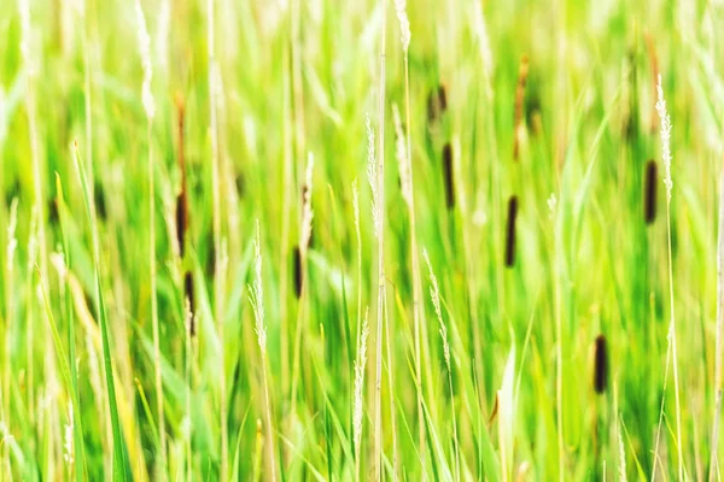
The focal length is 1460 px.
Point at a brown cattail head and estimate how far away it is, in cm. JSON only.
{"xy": [184, 189], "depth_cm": 260.1}
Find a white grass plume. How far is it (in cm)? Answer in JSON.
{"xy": [360, 383], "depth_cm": 213.7}
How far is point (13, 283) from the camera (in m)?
2.810
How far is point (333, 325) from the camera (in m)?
2.724
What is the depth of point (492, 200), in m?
2.944
